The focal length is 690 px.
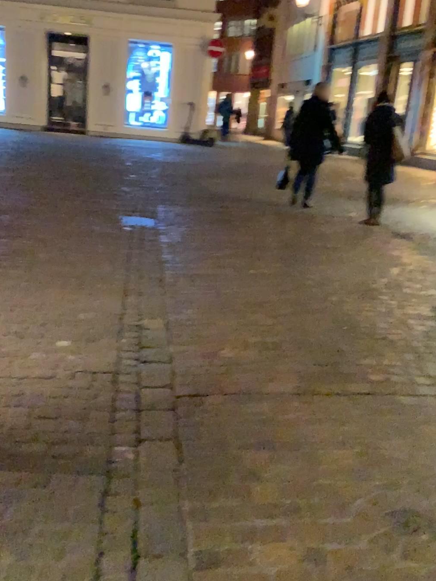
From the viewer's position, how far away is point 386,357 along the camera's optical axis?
377 centimetres

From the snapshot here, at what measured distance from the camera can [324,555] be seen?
2.04m

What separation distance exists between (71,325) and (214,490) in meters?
1.78

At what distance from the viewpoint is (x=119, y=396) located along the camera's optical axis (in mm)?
3026

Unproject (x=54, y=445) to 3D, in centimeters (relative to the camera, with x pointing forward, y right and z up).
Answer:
(255, -61, -58)

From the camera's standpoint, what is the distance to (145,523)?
2.14 meters

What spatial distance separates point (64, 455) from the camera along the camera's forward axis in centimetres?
249

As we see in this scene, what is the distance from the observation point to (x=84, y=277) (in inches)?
191

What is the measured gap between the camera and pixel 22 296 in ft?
14.0

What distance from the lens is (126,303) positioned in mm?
4379

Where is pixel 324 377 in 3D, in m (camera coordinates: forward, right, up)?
(3.41, 0.53, -0.43)

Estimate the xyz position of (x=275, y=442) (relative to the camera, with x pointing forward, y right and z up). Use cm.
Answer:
(271, 23, -60)

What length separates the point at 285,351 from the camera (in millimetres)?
3729
